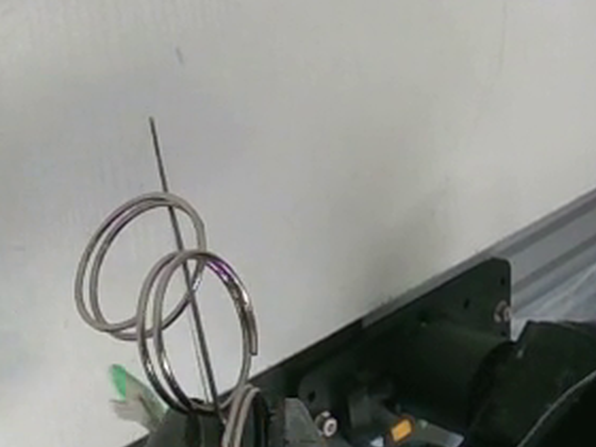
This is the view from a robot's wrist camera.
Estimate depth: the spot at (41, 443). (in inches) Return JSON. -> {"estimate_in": 15.1}
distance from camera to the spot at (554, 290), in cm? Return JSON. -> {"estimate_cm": 65.7}
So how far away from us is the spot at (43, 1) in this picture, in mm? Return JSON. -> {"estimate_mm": 355}
